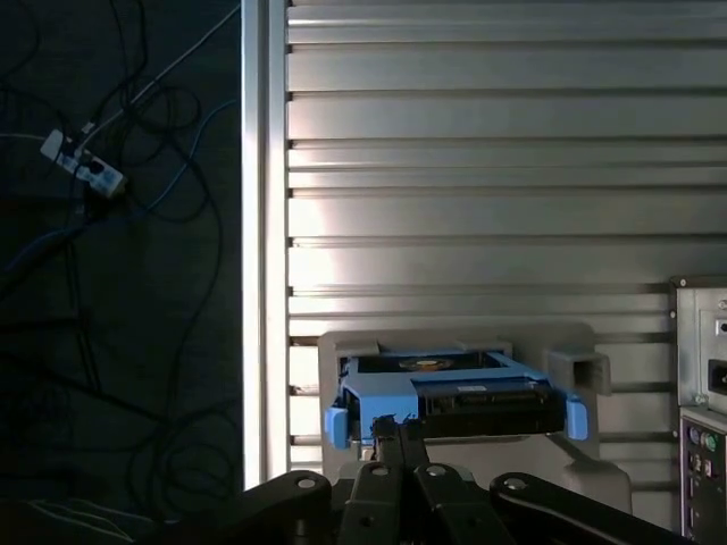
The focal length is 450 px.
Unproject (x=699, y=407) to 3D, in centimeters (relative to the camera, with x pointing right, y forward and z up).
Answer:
(25.5, 33.7, -9.8)

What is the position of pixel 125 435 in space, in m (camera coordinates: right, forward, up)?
(-0.632, 1.183, -0.417)

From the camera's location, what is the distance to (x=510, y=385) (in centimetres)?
22.0

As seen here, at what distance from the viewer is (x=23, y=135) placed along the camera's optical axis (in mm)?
1186

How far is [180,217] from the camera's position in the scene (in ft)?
3.906

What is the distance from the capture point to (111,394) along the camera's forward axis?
118.1 centimetres

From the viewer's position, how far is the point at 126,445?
118.3cm

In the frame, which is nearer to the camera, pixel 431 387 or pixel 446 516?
pixel 446 516

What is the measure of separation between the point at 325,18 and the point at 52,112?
117.1 cm

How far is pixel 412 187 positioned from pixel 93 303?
1.122 m

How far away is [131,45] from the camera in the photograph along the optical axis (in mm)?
1198

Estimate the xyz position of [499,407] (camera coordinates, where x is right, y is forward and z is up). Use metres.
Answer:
(0.062, 0.204, -0.059)

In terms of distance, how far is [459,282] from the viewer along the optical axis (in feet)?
1.180

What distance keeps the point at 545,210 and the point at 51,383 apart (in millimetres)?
1314

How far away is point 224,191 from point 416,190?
0.943m

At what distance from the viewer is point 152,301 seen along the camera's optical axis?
118.5 cm

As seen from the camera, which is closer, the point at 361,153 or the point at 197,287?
the point at 361,153

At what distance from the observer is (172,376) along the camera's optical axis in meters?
1.184

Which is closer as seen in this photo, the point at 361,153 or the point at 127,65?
the point at 361,153

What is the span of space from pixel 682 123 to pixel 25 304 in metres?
1.423

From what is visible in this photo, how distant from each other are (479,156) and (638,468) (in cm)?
28.0

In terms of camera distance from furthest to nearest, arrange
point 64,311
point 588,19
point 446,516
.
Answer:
point 64,311 → point 588,19 → point 446,516

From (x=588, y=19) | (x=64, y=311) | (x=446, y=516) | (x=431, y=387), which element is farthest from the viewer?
(x=64, y=311)
